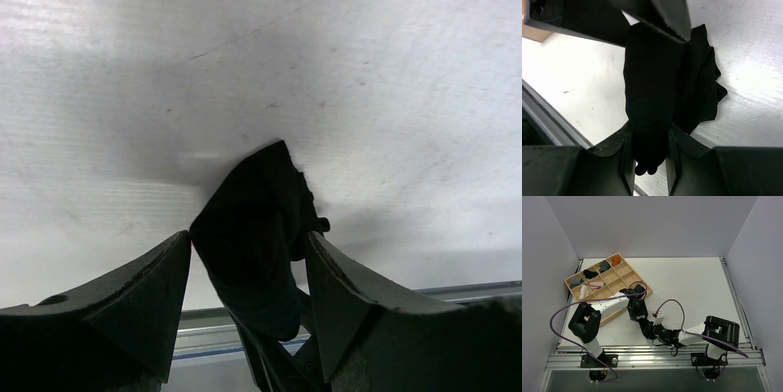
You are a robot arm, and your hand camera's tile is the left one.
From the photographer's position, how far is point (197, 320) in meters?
0.290

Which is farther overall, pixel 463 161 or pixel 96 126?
pixel 463 161

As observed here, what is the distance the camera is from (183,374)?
378 millimetres

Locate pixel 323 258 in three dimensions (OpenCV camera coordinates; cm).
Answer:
(2.2, 2.0, 10.8)

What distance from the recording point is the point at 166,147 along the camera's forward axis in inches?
5.90

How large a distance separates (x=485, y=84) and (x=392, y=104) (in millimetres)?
51

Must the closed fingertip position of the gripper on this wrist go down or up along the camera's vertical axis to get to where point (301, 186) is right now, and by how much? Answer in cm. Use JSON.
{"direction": "up", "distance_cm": 2.5}

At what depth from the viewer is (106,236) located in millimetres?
184

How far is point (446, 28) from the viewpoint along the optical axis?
13.7 centimetres

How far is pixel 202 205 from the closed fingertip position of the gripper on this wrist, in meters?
0.045

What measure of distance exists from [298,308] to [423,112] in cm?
12.6

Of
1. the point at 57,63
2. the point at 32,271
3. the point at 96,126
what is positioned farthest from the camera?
the point at 32,271

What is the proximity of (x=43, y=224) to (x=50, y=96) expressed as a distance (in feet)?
0.253

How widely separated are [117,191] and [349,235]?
160 millimetres

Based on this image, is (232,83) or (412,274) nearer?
(232,83)

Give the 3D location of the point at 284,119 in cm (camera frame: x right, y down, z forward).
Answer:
(1.2, -3.8, 15.3)

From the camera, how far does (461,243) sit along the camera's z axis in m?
0.286

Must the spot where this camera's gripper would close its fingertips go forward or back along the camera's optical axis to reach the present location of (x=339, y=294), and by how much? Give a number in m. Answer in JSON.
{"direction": "back", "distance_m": 0.063}

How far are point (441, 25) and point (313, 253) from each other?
0.111 m

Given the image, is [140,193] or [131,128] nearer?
[131,128]

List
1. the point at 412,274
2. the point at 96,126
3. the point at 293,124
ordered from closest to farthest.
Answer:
the point at 96,126 → the point at 293,124 → the point at 412,274

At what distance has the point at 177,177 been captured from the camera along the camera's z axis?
16.4 centimetres

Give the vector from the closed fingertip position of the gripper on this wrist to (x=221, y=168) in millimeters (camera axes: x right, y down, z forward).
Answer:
(-15, -33, 17)

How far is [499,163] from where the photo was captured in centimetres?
21.3

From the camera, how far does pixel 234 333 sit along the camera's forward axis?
1.063 feet

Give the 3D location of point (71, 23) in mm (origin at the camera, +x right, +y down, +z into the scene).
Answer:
(-64, -59, 107)
